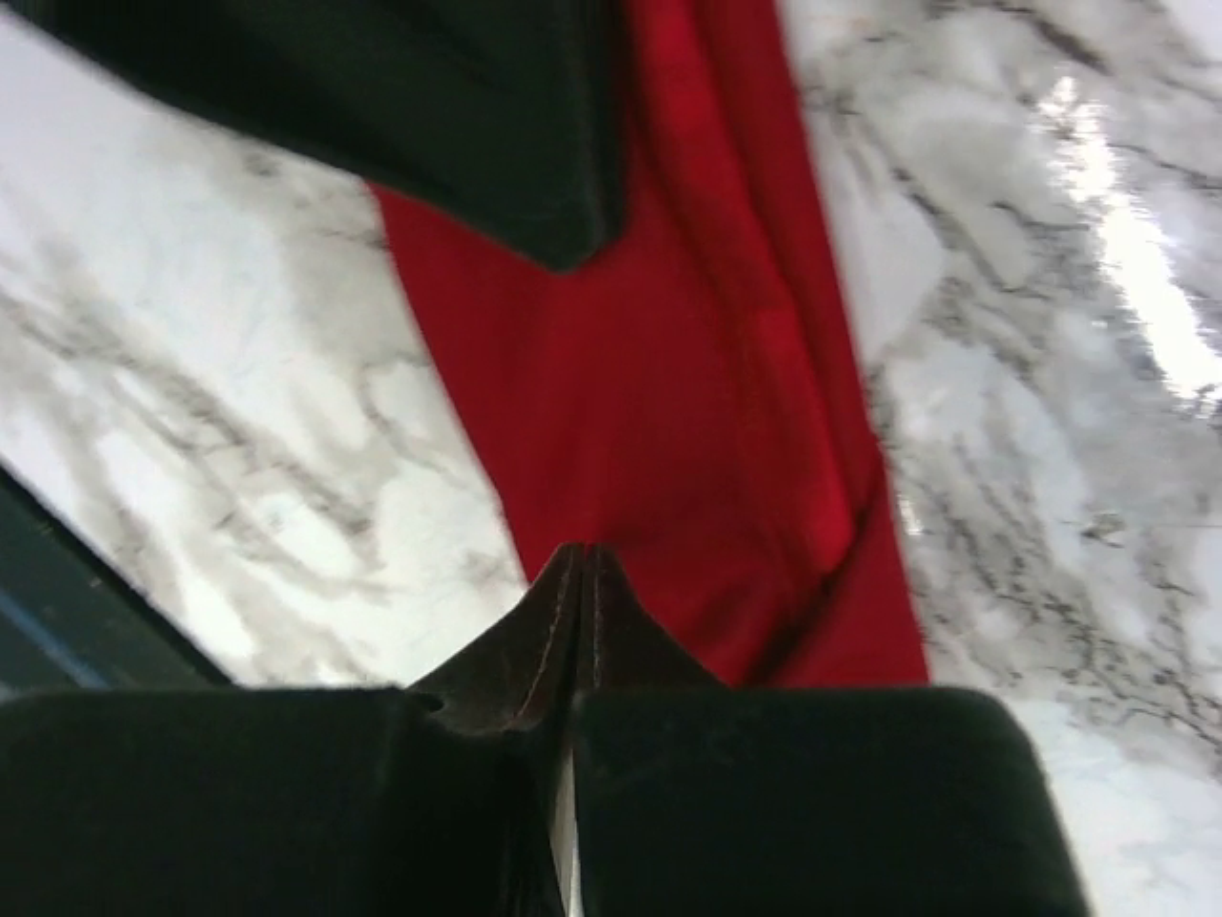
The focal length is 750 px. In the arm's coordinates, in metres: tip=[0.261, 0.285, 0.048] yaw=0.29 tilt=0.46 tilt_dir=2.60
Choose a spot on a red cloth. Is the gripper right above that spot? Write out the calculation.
Red cloth: at (659, 405)
Going straight down, the gripper lands at: (618, 504)
Gap right in the image ≈ 0.008 m
Gap up in the image ≈ 0.025 m
Image right, in the arm's axes = (cos(yaw), sin(yaw)) = (cos(0.29), sin(0.29)) = (0.958, 0.286)
Image up, in the arm's axes = (-sin(yaw), cos(yaw)) = (-0.286, 0.958)
Move = gap right × image right + gap up × image up = 0.008 × (0.958, 0.286) + 0.025 × (-0.286, 0.958) = (0.001, 0.026) m
Target = tip + move = (0.261, 0.285) + (0.001, 0.026) = (0.262, 0.311) m
Length of the move = √(0.001² + 0.026²) = 0.026 m
Lined up (within 0.02 m)? 0.026 ≥ 0.02, so no
